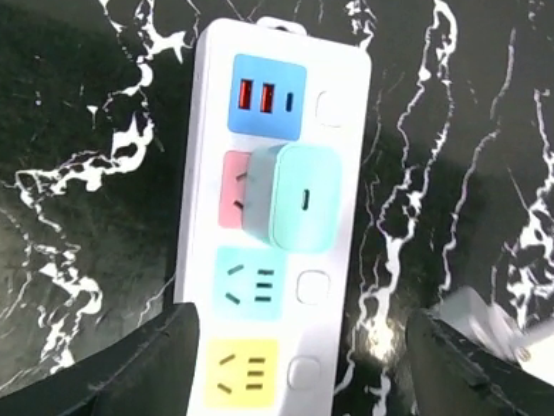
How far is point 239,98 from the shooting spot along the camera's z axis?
0.247 m

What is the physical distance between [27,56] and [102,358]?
7.38 inches

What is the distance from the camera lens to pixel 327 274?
0.263 m

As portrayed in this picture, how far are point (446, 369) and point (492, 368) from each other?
0.036 ft

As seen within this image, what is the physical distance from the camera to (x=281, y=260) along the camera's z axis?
255 mm

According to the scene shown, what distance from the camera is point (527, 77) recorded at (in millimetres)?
330

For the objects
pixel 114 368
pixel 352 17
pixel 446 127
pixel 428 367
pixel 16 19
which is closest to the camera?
pixel 114 368

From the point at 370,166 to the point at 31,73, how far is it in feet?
0.551

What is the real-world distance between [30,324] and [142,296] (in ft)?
0.165

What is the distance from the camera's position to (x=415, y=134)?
0.308 m

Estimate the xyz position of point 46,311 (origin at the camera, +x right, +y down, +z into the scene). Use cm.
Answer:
(-10.5, 4.7, 25.4)

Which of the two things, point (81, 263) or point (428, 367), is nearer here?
point (428, 367)

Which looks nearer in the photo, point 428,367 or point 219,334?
point 428,367

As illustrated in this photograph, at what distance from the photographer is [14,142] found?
0.249 metres

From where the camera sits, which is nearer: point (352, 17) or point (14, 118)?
point (14, 118)

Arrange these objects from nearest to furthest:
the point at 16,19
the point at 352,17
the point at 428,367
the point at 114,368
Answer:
the point at 114,368
the point at 428,367
the point at 16,19
the point at 352,17

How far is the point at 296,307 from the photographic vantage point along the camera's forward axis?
25.8 cm

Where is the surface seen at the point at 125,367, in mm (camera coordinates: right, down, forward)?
(-27, 29, 99)

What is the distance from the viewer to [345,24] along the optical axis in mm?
293

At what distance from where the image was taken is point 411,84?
0.306 m

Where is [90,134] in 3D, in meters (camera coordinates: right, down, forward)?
(-0.084, -0.033, 0.257)

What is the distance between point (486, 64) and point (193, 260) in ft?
0.673

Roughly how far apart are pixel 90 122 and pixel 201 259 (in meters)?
0.080
